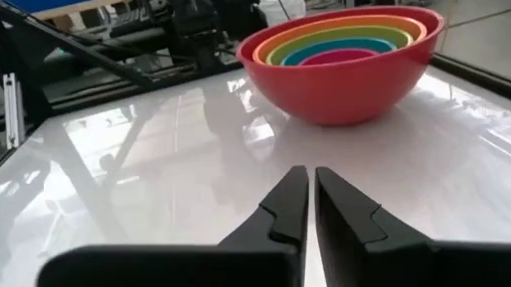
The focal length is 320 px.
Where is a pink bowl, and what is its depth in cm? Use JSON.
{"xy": [337, 93], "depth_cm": 33.9}
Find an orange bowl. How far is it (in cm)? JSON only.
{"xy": [406, 24], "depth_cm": 43.1}
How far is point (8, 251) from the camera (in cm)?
29.1
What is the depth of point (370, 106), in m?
0.357
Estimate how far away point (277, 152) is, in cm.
37.4
